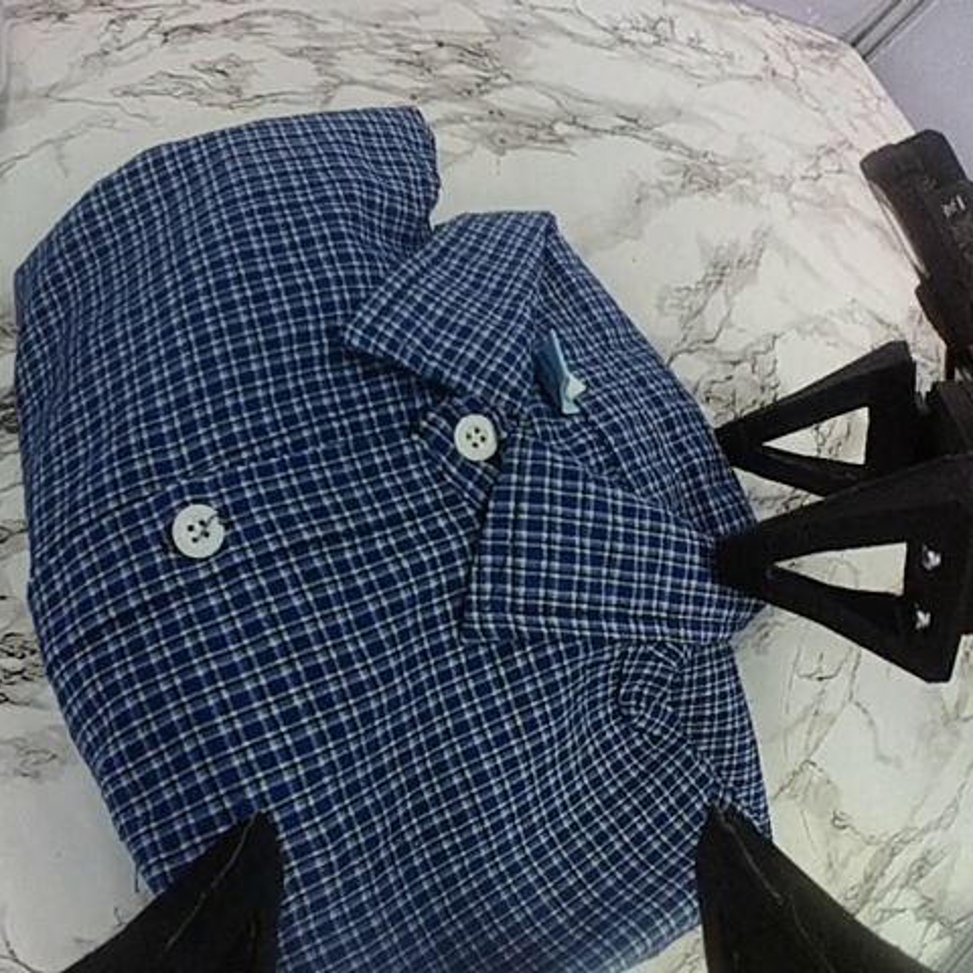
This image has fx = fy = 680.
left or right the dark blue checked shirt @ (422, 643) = Left
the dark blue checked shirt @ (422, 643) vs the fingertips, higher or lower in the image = Higher
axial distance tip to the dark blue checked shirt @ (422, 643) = 74 millimetres
